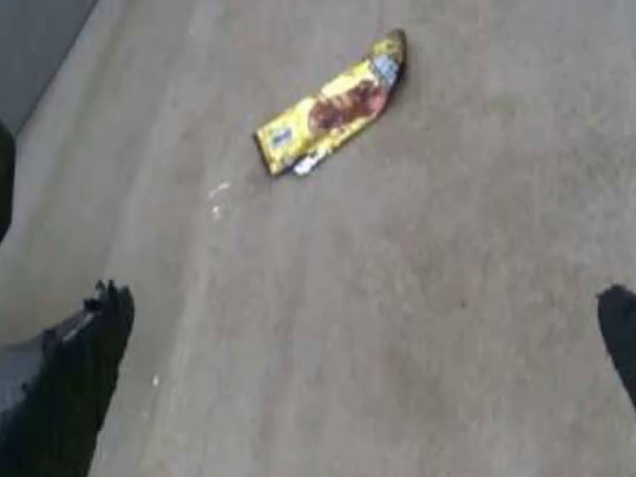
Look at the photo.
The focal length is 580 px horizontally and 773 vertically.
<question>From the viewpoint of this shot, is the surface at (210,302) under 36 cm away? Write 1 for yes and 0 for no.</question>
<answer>0</answer>
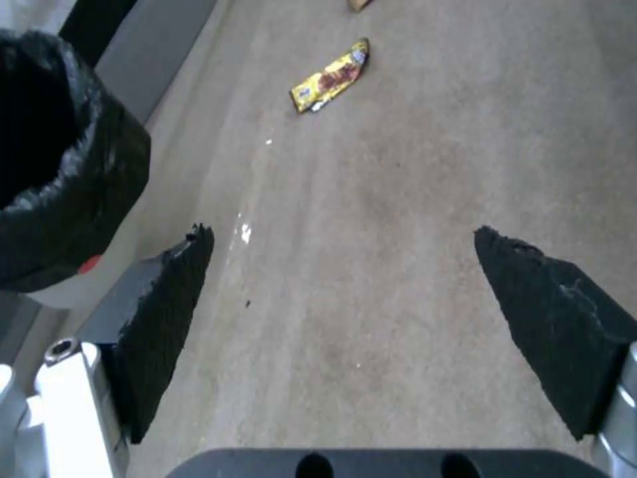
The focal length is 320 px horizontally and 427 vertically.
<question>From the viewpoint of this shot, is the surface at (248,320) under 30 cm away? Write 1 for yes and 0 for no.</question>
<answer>0</answer>
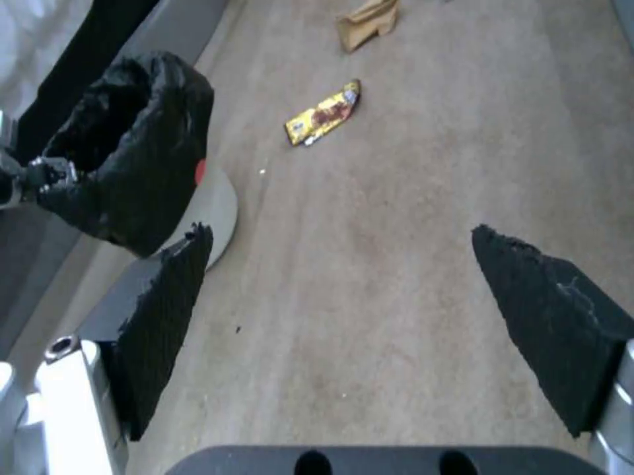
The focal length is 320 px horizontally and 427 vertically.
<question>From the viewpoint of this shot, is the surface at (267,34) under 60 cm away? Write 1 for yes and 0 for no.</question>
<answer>0</answer>
